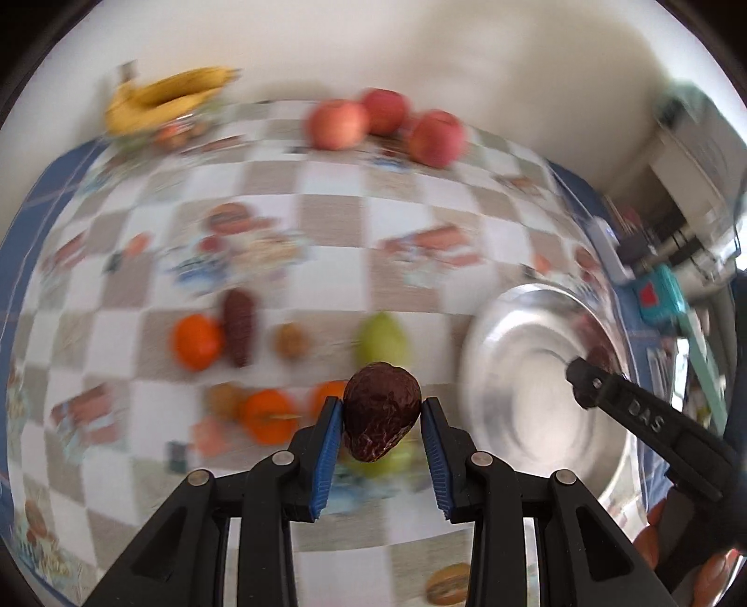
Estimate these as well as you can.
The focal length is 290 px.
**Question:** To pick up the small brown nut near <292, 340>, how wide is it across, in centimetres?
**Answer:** 2.5cm.

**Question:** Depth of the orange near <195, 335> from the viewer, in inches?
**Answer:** 6.4in.

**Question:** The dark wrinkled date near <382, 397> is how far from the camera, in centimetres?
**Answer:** 11.3cm.

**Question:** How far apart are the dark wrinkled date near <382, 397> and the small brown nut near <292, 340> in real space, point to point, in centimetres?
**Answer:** 10.0cm.

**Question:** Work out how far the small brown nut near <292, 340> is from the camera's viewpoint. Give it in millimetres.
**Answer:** 190mm.

